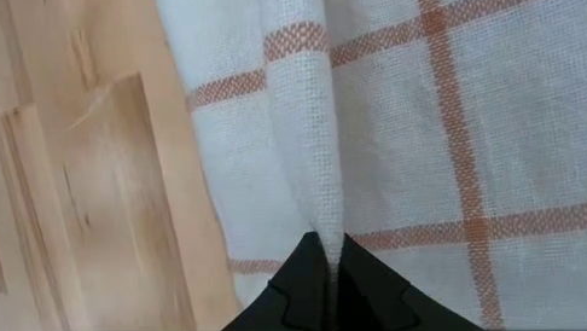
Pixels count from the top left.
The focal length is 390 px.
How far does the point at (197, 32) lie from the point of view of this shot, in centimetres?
Approximately 15.5 centimetres
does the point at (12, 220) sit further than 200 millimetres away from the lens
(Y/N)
Y
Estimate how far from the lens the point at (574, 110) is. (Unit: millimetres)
Approximately 110 millimetres
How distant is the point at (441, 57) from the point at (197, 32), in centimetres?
Approximately 9.1 centimetres
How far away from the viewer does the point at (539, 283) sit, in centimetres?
Approximately 11.9 centimetres
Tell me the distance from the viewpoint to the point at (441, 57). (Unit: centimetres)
Approximately 12.3 centimetres
